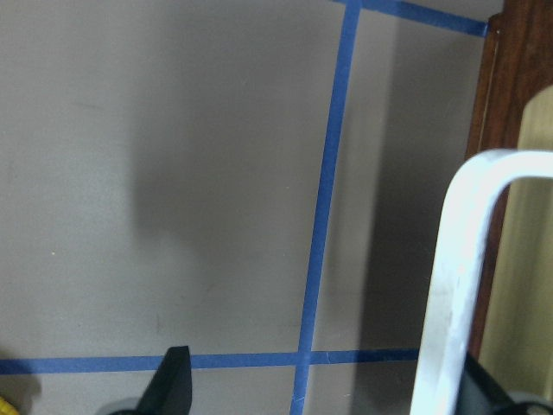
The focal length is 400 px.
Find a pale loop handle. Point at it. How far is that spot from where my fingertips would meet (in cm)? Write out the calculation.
Where the fingertips would meet: at (309, 352), depth ≈ 16.0 cm
Pale loop handle: at (462, 259), depth ≈ 13.5 cm
Ahead = object depth − fingertip depth = 13.5 − 16.0 = -2.5 cm
Right of the fingertips ≈ 5.0 cm
Down from the fingertips ≈ -4.0 cm
Distance = √(ahead² + right² + down²) = √((-2.5)² + 5.0² + (-4.0)²) = 6.9 cm
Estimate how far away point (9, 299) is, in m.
0.230
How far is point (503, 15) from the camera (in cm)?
26.1
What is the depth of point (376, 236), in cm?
28.3
